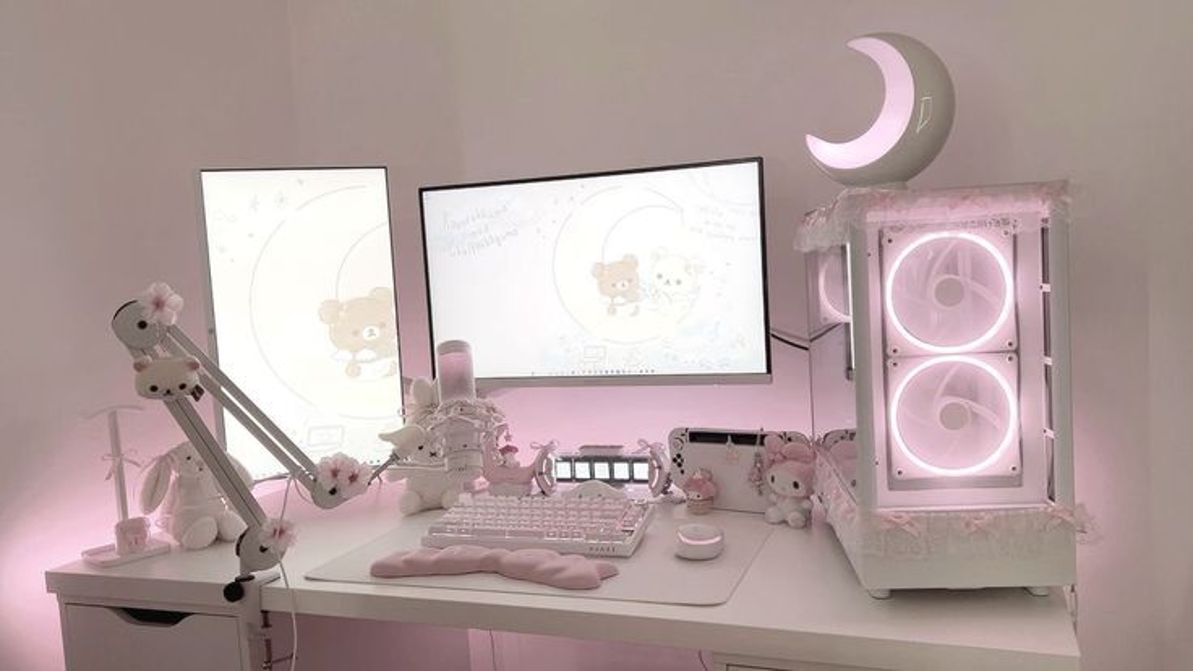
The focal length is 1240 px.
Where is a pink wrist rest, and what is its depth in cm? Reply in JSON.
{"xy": [496, 564], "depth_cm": 173.6}
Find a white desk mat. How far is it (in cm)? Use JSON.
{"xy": [624, 585], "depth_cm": 164.9}
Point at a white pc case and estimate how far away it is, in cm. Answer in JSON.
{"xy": [944, 384], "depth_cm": 159.6}
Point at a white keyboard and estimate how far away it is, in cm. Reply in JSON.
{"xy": [545, 524], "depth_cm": 184.7}
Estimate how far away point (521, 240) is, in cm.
216.6
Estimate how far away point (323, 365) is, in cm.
218.7
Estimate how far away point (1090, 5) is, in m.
1.942
